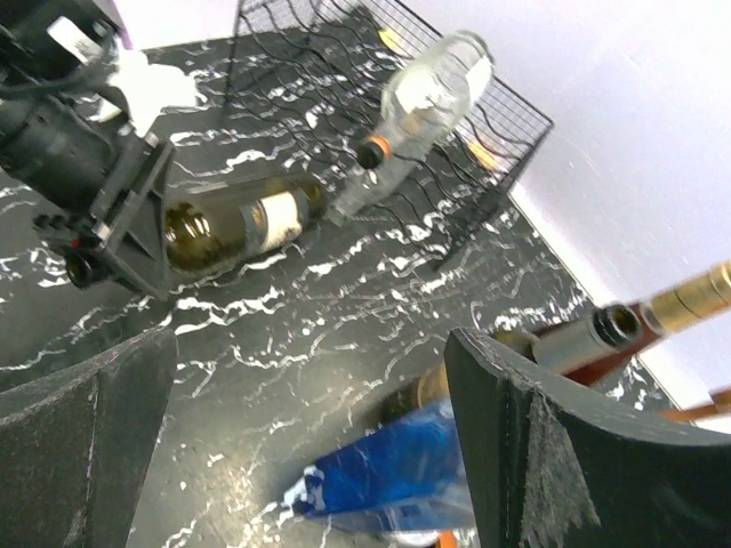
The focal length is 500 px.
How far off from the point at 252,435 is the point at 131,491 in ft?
1.253

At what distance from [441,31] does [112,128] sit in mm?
614

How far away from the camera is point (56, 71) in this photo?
0.269 meters

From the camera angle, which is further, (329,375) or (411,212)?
(411,212)

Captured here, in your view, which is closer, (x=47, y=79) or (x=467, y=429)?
(x=467, y=429)

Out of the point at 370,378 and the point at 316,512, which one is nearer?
the point at 316,512

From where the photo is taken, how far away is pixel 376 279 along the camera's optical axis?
0.618 meters

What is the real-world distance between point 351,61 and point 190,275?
518mm

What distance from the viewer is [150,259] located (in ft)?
1.209

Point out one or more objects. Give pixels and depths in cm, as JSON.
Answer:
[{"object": "gold-capped bottle", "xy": [698, 297], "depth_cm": 34.8}, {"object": "rack", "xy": [492, 109], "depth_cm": 77.9}, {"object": "green bottle", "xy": [241, 223], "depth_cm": 44.3}, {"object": "blue bottle", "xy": [390, 468], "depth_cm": 32.7}]

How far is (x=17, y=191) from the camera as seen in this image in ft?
1.620

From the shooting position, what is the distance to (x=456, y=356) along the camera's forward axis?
14.0 centimetres

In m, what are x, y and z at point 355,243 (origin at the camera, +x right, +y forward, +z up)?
(-0.013, 0.631, 0.038)

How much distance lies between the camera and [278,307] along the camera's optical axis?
548 millimetres

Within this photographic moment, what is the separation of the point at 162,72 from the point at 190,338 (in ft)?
0.843

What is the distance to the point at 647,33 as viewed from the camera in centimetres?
60.6

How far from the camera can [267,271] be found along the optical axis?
0.565 m

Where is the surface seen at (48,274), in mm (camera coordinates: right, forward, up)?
(-313, 469, -1)
